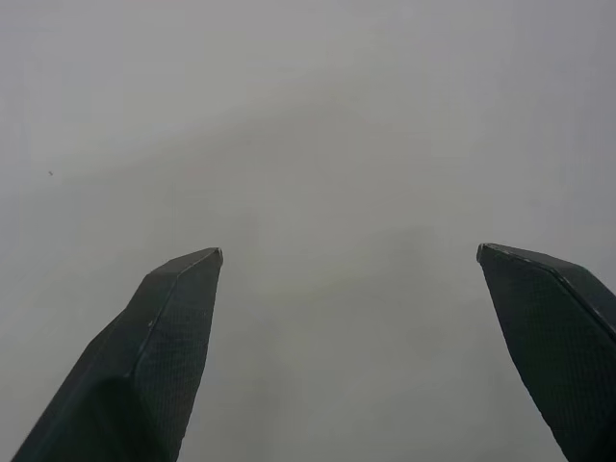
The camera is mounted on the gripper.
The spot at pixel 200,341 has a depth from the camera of 3 inches.
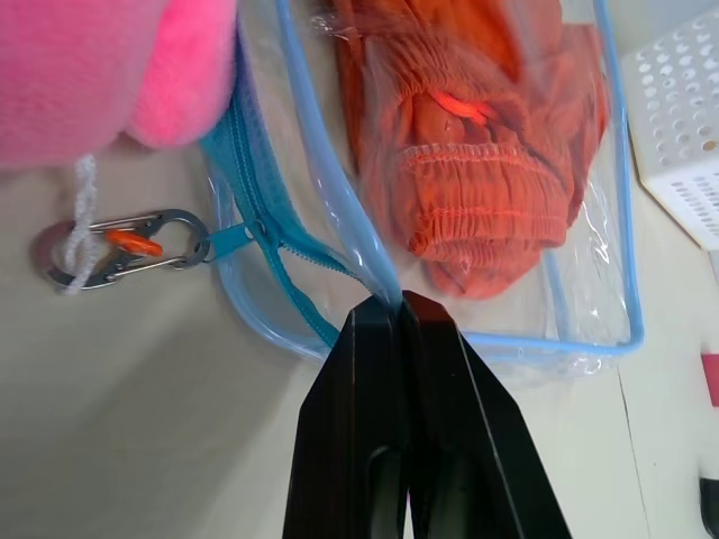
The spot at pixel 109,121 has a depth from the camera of 3 inches.
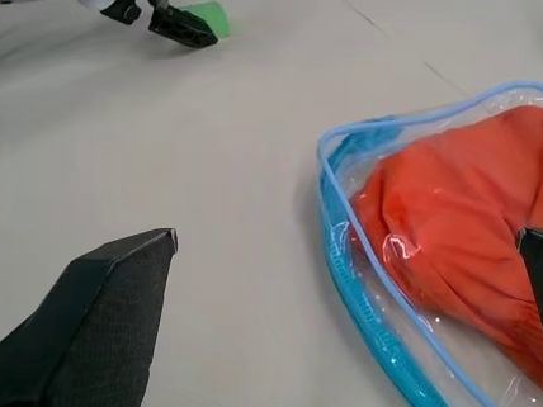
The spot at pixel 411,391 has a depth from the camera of 8 inches.
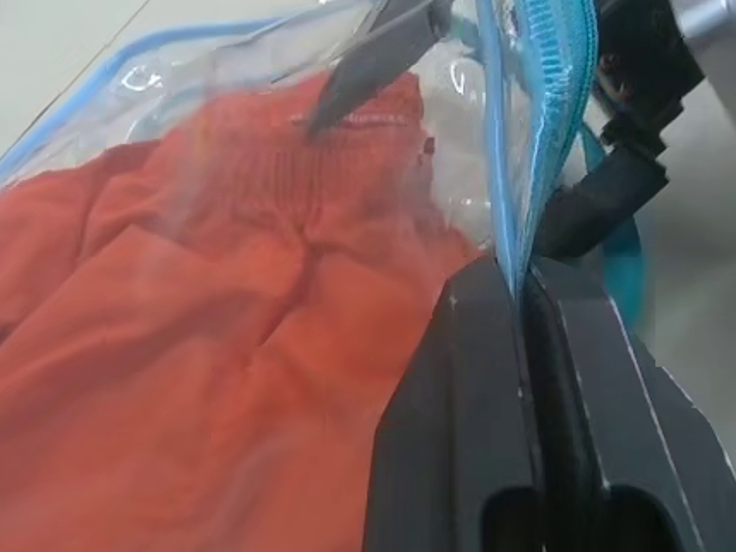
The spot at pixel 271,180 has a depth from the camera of 8 inches.
